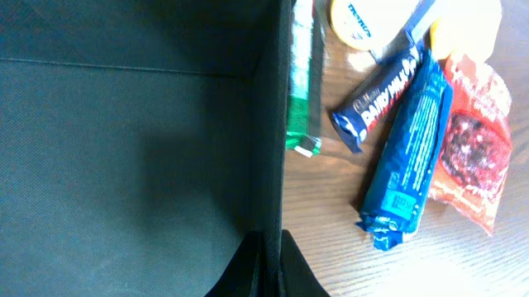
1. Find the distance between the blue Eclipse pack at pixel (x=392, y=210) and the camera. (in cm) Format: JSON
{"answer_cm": 19.6}
